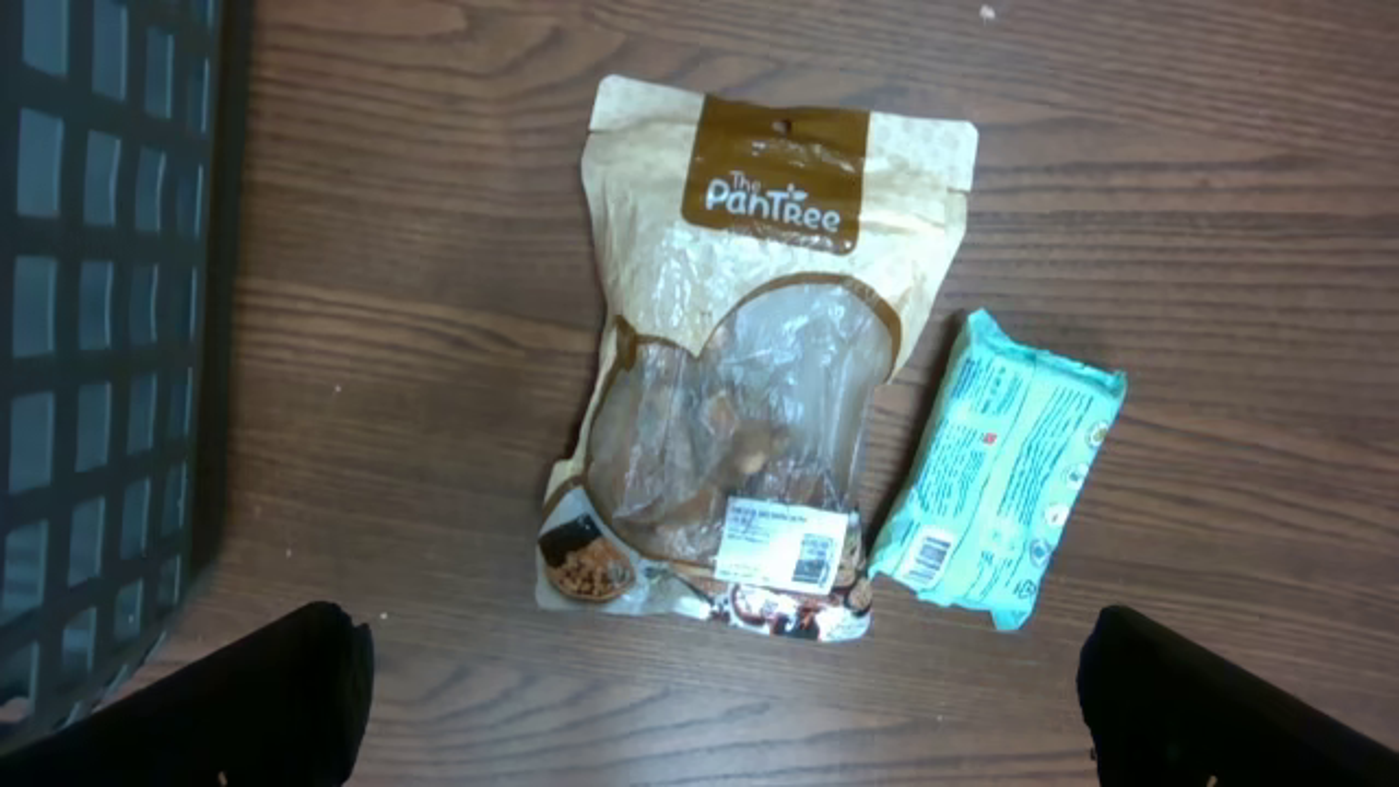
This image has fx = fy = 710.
Width-wise, the teal packet located at 1028,405 comes in at 3 inches.
The estimated depth of the teal packet located at 1028,405 from the camera is 12 inches.
At its longest, the teal packet located at 1028,405 measures roughly 5 inches.
The real width of the white barcode label located at 783,538 is roughly 2 inches.
